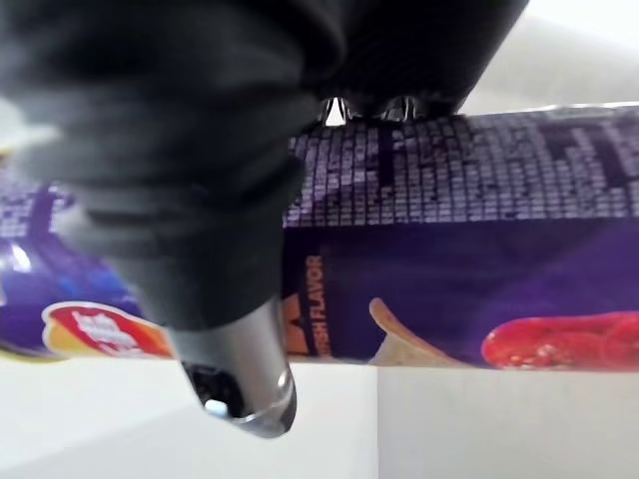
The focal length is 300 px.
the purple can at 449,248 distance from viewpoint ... 7 centimeters
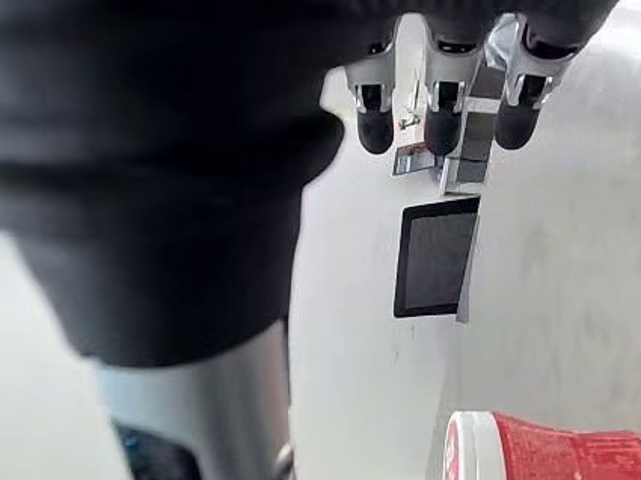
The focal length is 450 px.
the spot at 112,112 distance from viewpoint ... 5 centimeters
